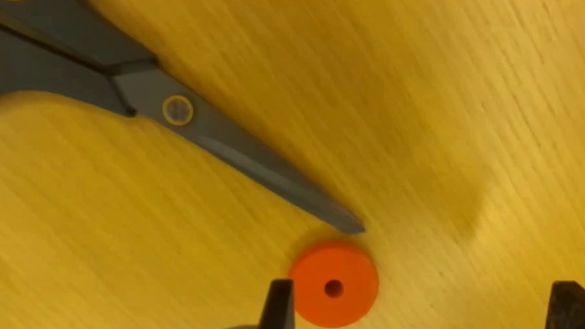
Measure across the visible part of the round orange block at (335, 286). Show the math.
True span ≈ 3.7 cm
Endpoints: (327, 241), (342, 325)
Span in the image = √((342 − 327)² + (325 − 241)²) = 85 px
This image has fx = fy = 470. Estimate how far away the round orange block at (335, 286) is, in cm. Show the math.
Depth = focal length × true span / span in the image = 470 × 3.7 / 85 = 20.5 cm
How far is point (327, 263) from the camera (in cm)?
18.8
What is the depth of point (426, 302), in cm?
20.6
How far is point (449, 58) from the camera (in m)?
0.170
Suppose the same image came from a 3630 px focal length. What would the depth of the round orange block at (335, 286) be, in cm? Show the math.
Depth = focal length × true span / span in the image = 3630 × 3.7 / 85 = 158.0 cm
